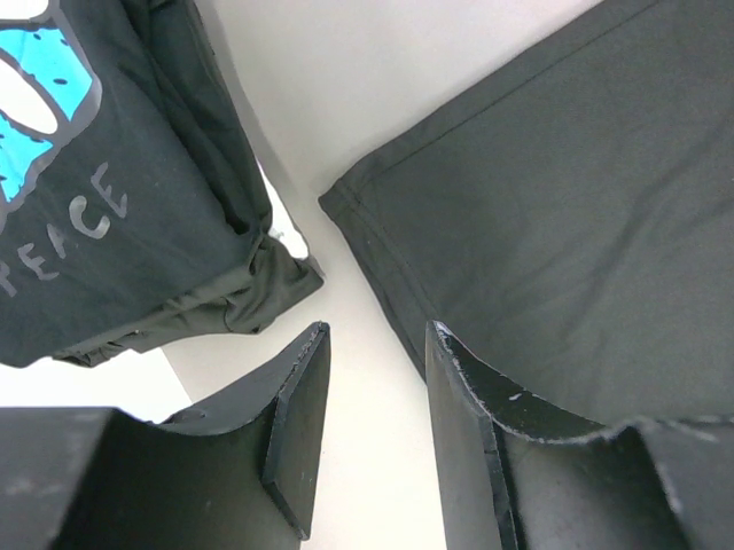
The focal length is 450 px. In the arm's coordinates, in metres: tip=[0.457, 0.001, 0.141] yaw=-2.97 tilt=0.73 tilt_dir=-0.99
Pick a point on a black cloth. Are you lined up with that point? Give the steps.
Black cloth: pixel (552, 217)
Spot straight below the gripper: (448, 268)
Offset right in the image: about 0.055 m
Offset up in the image: about 0.030 m
Image right, in the arm's axes = (cos(yaw), sin(yaw)) = (cos(-2.97), sin(-2.97)) = (-0.985, -0.171)
Image up, in the arm's axes = (-sin(yaw), cos(yaw)) = (0.171, -0.985)
Move = offset right * image right + offset up * image up = 0.055 * (-0.985, -0.171) + 0.030 * (0.171, -0.985) = (-0.049, -0.039) m
New position = tip + move = (0.457, 0.001) + (-0.049, -0.039) = (0.408, -0.038) m
Length of the move = sqrt((-0.049)^2 + (-0.039)^2) = 0.063 m
Lined up (within 0.02 m)? 0.063 >= 0.02, so no
